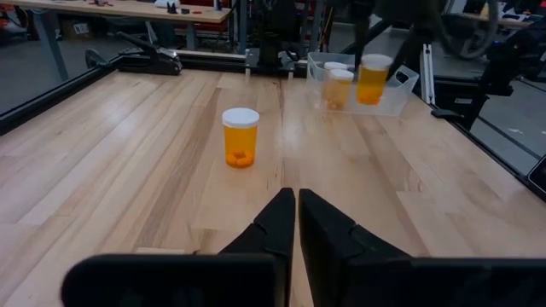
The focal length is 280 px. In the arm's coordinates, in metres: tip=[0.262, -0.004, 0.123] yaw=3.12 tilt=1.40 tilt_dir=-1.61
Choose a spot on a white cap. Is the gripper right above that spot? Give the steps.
White cap: pixel (240, 118)
Going straight down, the gripper lands: below the image
Error right in the image ≈ -0.050 m
Error up in the image ≈ 0.234 m
Image right, in the arm's axes = (cos(yaw), sin(yaw)) = (cos(3.12), sin(3.12)) = (-1.000, 0.022)
Image up, in the arm's axes = (-sin(yaw), cos(yaw)) = (-0.022, -1.000)
Move = error right × image right + error up × image up = -0.050 × (-1.000, 0.022) + 0.234 × (-0.022, -1.000) = (0.045, -0.235) m
Goal = tip + move = (0.262, -0.004) + (0.045, -0.235) = (0.307, -0.239) m
Length of the move = √(0.045² + (-0.235)²) = 0.239 m
Lined up (within 0.02 m)? 0.239 ≥ 0.02, so no
